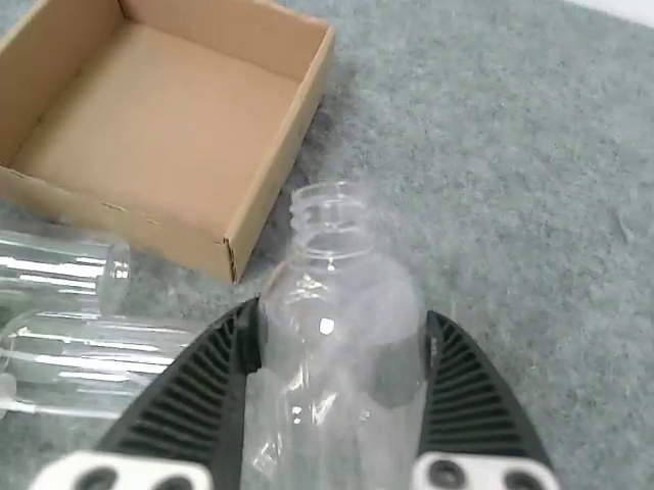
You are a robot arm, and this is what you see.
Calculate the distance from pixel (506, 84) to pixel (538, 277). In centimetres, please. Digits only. 15.8
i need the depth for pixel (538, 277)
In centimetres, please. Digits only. 27.5
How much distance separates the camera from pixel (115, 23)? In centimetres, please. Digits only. 32.3
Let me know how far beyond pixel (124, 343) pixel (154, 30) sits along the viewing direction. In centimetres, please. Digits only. 9.1
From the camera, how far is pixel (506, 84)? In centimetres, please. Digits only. 34.9
